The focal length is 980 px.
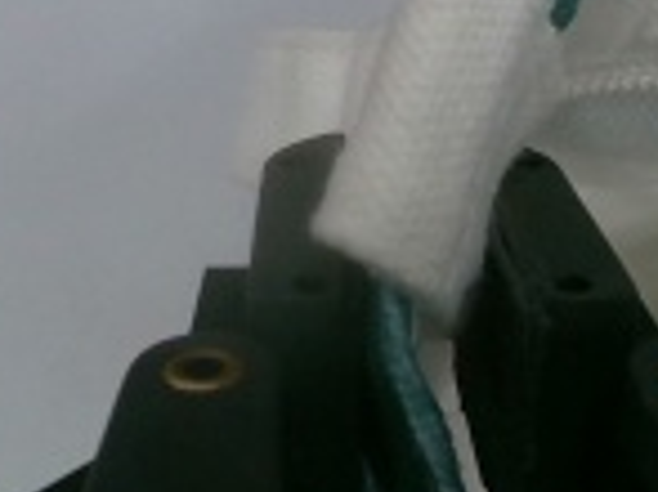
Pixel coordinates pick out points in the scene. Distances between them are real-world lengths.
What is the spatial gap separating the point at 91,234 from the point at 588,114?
0.161 meters

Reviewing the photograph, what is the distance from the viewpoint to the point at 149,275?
0.841 ft

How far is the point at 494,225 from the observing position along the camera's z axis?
9.2 cm

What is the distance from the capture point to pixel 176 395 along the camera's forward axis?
0.232 ft

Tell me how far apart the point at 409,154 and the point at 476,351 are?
2.0 centimetres

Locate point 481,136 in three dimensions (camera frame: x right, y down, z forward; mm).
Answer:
(14, -10, 90)

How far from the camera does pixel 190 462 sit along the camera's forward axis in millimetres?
64

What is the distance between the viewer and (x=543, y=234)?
0.288 ft

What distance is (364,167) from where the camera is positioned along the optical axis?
0.297 feet

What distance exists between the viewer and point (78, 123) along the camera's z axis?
267mm

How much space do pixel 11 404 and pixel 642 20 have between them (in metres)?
0.184

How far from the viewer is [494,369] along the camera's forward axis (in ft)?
0.289

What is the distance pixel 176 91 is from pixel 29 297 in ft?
0.231

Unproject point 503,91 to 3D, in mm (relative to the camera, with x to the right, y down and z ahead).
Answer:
(16, -15, 90)

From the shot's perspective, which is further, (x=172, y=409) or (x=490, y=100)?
(x=490, y=100)

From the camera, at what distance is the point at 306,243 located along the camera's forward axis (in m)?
0.091

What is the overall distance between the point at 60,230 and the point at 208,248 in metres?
0.039

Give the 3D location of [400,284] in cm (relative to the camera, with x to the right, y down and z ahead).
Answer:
(0.7, 0.3, 9.0)
